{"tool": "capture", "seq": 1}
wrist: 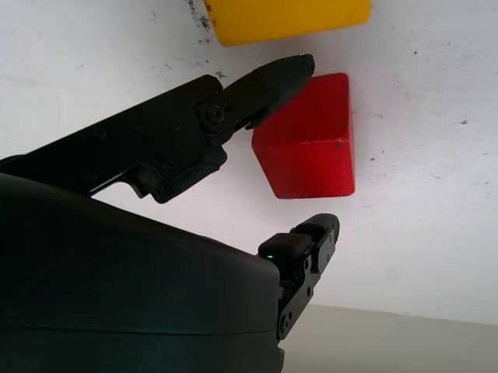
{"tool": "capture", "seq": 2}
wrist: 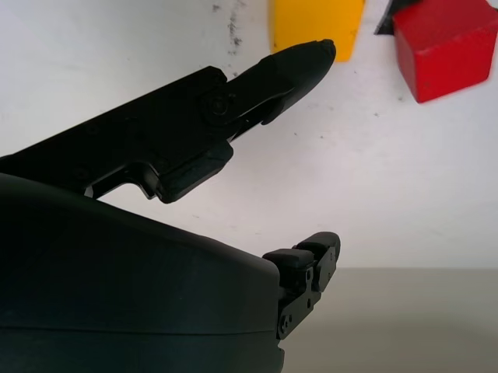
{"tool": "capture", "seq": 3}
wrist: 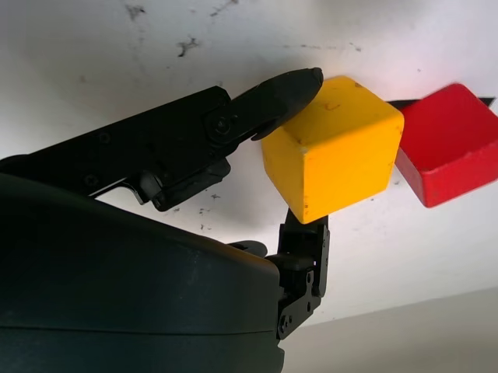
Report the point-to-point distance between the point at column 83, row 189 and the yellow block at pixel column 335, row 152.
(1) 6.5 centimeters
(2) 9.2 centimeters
(2)
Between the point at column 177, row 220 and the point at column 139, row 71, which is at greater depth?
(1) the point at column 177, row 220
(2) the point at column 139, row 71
(1)
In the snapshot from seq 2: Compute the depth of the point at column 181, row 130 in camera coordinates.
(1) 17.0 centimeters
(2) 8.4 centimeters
(2)
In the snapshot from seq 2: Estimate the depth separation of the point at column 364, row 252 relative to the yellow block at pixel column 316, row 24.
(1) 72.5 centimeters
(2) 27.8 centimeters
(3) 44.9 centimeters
(3)
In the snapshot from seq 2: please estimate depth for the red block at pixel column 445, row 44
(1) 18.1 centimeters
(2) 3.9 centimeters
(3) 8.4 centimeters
(1)
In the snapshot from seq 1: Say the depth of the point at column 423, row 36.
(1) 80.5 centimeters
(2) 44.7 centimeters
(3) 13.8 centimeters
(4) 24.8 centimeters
(3)
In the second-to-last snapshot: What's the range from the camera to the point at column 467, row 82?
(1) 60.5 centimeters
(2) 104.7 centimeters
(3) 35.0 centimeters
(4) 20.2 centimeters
(4)
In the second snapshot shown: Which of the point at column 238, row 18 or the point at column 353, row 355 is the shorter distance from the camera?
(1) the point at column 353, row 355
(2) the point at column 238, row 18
(2)
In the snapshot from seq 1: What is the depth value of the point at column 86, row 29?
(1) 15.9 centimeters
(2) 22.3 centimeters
(1)
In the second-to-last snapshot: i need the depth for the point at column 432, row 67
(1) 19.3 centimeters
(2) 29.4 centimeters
(1)
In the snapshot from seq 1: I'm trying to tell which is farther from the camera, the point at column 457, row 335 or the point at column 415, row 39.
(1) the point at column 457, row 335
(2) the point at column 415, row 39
(1)
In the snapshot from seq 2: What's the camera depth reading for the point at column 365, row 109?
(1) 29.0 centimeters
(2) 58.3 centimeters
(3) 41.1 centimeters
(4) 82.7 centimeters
(1)
